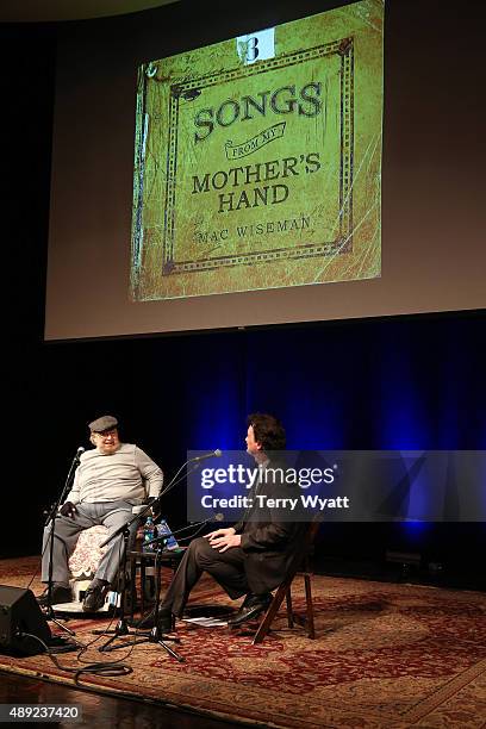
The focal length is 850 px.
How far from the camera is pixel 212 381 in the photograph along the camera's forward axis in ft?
24.7

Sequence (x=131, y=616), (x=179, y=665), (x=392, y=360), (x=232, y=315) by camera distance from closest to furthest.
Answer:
(x=179, y=665) → (x=131, y=616) → (x=232, y=315) → (x=392, y=360)

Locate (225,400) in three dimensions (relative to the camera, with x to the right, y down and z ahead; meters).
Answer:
(-0.15, 0.32, 7.44)

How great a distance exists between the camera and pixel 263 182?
545 centimetres

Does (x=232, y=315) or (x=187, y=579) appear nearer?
(x=187, y=579)

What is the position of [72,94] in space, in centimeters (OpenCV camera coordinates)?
(-129, -204, 643)

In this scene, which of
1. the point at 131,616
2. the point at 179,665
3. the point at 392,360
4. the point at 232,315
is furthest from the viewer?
the point at 392,360

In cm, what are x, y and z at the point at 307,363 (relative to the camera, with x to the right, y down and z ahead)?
(54, 0, 707)

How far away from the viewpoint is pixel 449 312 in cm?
473

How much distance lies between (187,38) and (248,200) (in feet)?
4.47

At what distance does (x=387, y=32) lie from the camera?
5.09m

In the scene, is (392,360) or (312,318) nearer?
(312,318)

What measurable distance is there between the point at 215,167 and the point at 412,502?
9.35 ft

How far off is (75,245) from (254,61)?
6.05ft

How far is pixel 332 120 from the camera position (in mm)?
5223

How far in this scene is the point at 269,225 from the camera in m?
5.40

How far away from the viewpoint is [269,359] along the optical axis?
7250mm

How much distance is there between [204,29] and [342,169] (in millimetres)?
1595

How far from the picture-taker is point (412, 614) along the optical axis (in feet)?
16.2

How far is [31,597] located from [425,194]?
3.02m

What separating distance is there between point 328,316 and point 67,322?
2.13 metres

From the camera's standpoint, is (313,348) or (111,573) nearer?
(111,573)

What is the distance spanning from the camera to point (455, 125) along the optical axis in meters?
4.81
